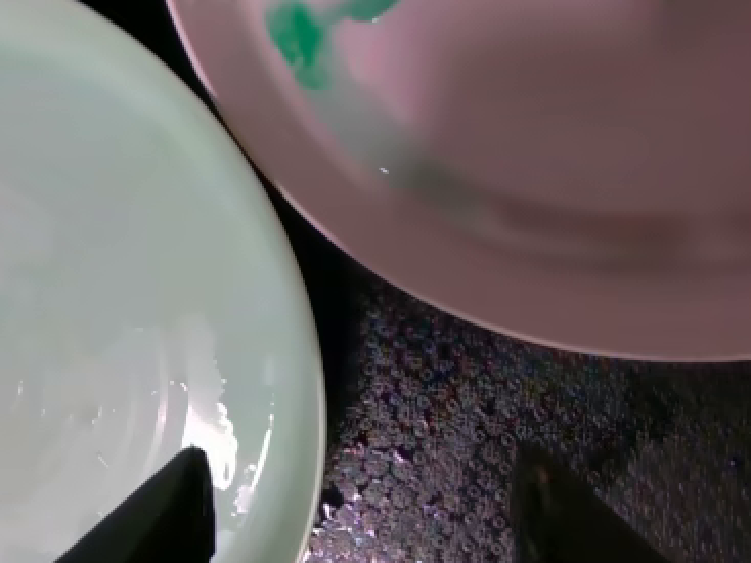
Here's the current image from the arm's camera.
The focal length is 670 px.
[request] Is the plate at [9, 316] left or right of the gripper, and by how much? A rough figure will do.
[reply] It's 9 cm to the left.
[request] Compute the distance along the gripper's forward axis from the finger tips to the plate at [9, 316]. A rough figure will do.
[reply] Still 7 cm.
